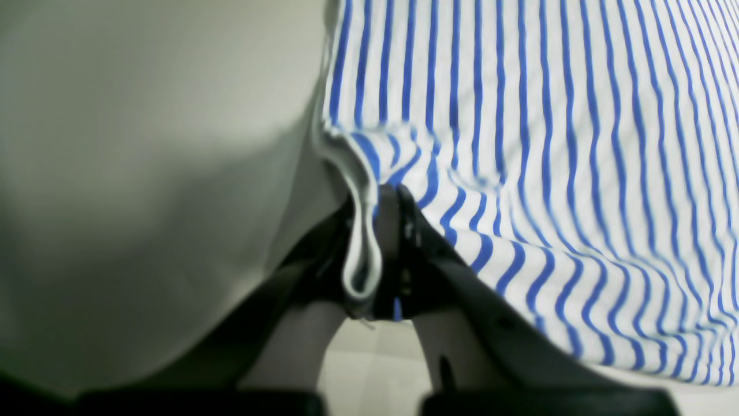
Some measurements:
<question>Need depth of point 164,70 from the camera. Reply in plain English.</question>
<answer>In camera coordinates, point 164,70 has a depth of 0.214 m.</answer>
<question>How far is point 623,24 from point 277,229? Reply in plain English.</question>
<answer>The Euclidean distance from point 623,24 to point 277,229 measures 0.307 m.</answer>
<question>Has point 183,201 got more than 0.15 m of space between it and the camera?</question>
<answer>Yes</answer>
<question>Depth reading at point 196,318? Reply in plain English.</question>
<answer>The distance between the lens and point 196,318 is 0.177 m.</answer>
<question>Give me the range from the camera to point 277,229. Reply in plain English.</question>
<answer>Measured from the camera, point 277,229 is 0.192 m away.</answer>
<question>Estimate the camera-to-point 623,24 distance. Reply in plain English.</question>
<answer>From the lens, point 623,24 is about 0.246 m away.</answer>
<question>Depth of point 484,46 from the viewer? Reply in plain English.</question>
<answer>From the viewpoint of this photo, point 484,46 is 0.231 m away.</answer>
